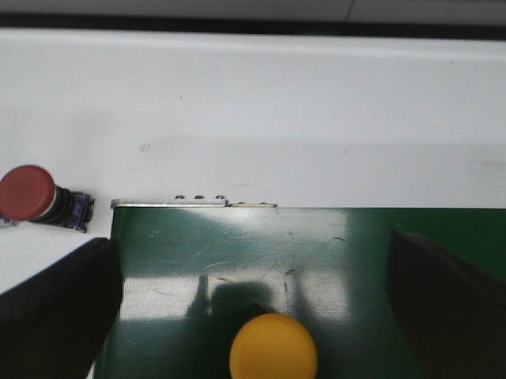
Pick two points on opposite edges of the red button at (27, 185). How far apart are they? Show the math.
Physical size ≈ 3.6 cm
Edges: (27, 165), (27, 219)
Size in pixels = 219 - 165 = 54 px
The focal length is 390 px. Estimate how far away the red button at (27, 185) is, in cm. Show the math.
Distance = focal length * physical size / size in pixels = 390 * 3.6 / 54 = 26.0 cm
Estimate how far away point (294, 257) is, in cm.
25.1
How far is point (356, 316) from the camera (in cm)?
24.1
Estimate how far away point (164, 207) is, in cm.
25.8
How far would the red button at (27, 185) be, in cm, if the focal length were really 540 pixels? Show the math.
Distance = focal length * physical size / size in pixels = 540 * 3.6 / 54 = 36.0 cm
